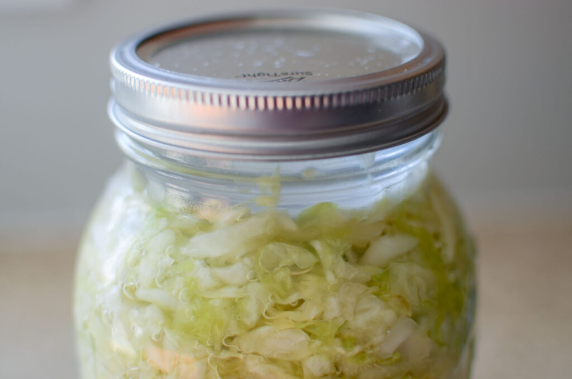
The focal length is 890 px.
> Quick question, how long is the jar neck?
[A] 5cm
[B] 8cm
[B] 8cm
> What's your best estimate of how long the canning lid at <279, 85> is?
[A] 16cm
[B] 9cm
[B] 9cm
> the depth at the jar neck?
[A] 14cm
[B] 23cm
[B] 23cm
